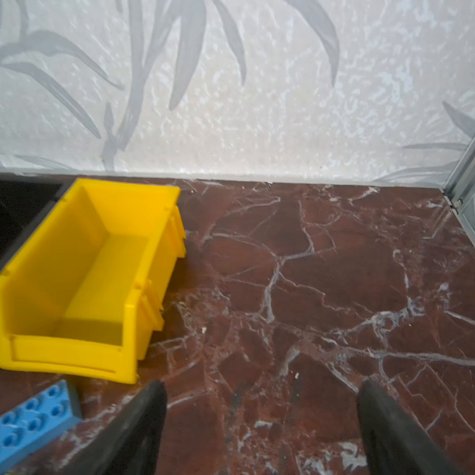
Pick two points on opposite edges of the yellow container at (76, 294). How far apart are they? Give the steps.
Physical size: about 18.8 cm
Edges: (74, 374), (96, 180)
Size in pixels = sqrt((96 - 74)^2 + (374 - 180)^2) = 195 px
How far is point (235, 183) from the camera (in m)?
0.437
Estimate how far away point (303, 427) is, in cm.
23.0
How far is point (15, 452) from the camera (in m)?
0.203
